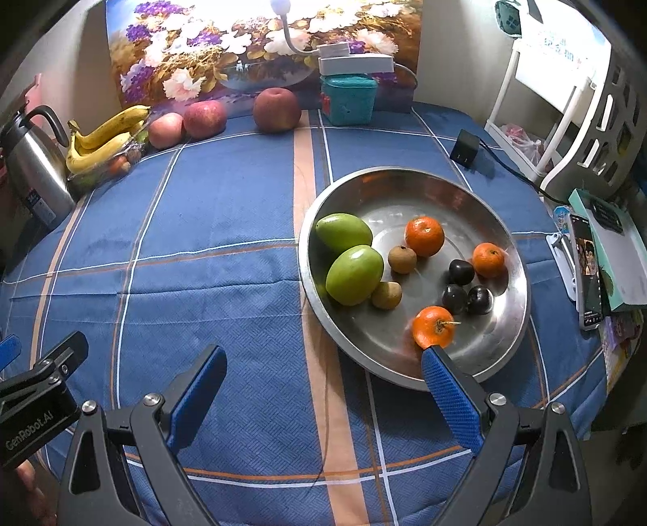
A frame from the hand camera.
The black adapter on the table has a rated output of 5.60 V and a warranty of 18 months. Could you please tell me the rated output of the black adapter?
5.60 V
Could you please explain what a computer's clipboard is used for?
It temporarily stores copied or cut content so that it can be pasted elsewhere.
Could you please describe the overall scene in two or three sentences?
A table covered with a blue cloth holds a wide metal bowl containing green, orange, brown and dark fruits. Behind it are bananas in a clear container, some reddish fruits, a metal jug and a floral picture, while a phone and a black adapter sit towards the right. Black gripper jaws with blue pads reach in from the bottom of the view.
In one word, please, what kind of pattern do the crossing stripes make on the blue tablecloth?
Plaid
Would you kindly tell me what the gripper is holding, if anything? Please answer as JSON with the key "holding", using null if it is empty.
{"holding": null}
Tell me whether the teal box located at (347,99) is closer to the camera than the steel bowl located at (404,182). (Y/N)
N
